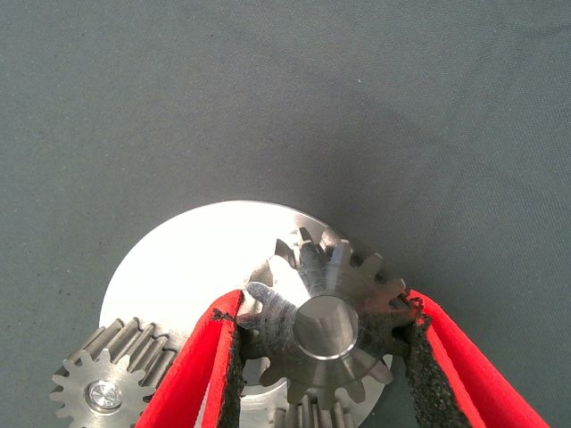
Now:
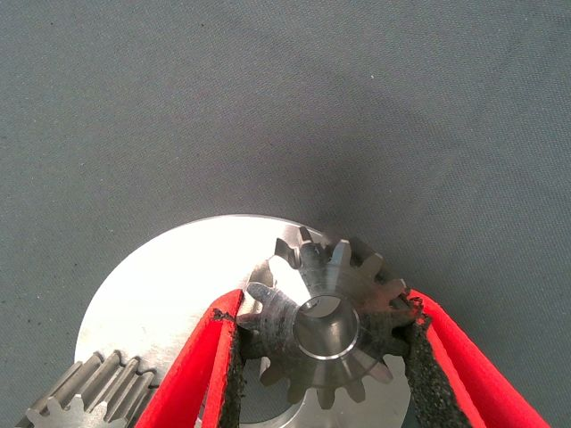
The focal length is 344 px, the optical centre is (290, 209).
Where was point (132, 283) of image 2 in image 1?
[149, 259]
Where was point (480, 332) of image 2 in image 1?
[455, 307]
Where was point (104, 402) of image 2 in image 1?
[127, 356]
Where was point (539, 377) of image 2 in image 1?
[507, 348]
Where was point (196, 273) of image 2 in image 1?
[205, 251]
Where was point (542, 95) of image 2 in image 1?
[509, 98]
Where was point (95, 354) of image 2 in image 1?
[117, 320]
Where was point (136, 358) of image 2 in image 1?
[152, 324]
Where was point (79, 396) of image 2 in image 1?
[107, 350]
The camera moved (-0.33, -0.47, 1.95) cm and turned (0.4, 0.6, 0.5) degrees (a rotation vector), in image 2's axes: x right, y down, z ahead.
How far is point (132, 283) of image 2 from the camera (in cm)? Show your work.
In image 1: (149, 259)
Lens distortion: small
Without the rotation = (149, 259) rotated by (-0.4, -0.6, -0.5) degrees = (145, 263)
Disparity in y = 263 - 283 = -20 px
Pixels from centre = 263 - 209 = 54 px
Depth = (focal length × move down - pixels from centre × move ahead) / disparity = (344 × (-0.47) - 54 × 1.95) / (-20) = (-161.68 - 105.3) / (-20) = -266.98 / (-20) = 13.3 cm
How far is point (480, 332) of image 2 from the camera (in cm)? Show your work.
In image 1: (455, 307)
Lens distortion: small
Without the rotation = (455, 307) rotated by (-0.4, -0.6, -0.5) degrees = (452, 308)
Disparity in x = 452 - 480 = -28 px
Pixels from centre = 452 - 290 = 162 px
Depth = (focal length × move right - pixels from centre × move ahead) / disparity = (344 × (-0.33) - 162 × 1.95) / (-28) = (-113.52 - 315.9) / (-28) = -429.42 / (-28) = 15.3 cm
